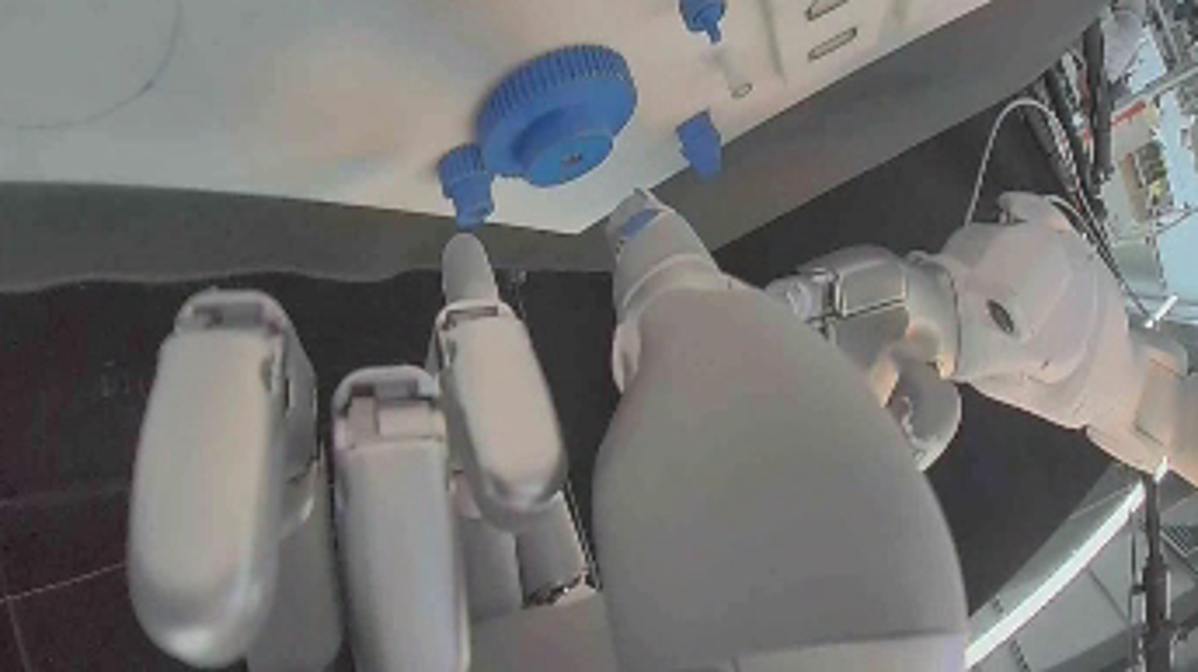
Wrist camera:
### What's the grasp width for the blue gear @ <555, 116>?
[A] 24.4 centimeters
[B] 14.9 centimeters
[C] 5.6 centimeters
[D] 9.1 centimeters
C

